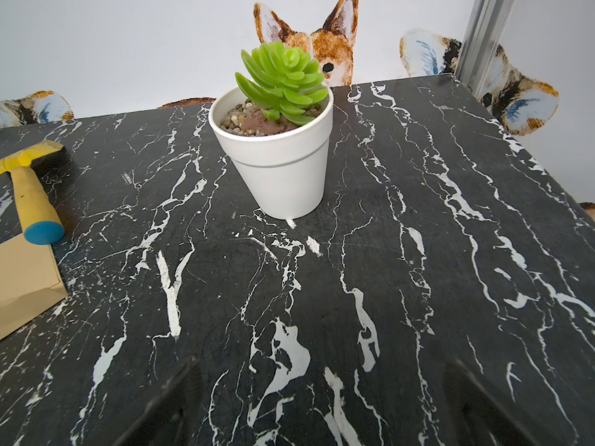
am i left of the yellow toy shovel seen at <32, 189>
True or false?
False.
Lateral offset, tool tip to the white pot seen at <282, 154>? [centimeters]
Left by 2.9 centimeters.
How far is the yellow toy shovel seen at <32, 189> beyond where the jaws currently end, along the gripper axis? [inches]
6.3 inches.
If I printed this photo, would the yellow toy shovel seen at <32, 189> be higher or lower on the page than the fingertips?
Higher.
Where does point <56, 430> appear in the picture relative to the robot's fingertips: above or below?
Below.
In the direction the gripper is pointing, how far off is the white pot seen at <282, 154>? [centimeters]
10.8 centimeters.
